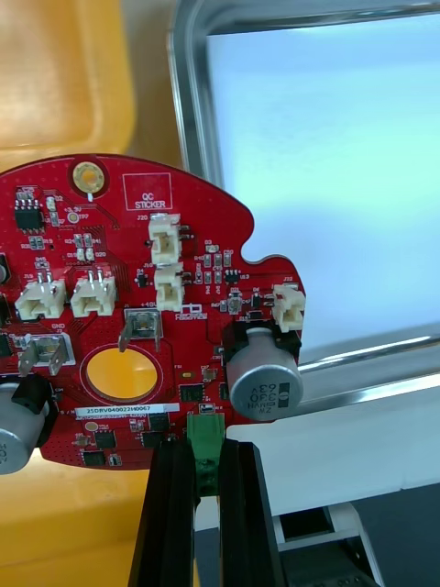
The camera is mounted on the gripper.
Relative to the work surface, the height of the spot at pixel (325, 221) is 0 cm.
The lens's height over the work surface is 23 cm.
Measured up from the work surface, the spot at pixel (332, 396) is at 3 cm.
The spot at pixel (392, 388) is 3 cm above the work surface.
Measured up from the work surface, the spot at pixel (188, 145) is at 3 cm.
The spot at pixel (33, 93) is 0 cm above the work surface.
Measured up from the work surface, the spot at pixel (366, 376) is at 2 cm.
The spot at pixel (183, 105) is 3 cm above the work surface.
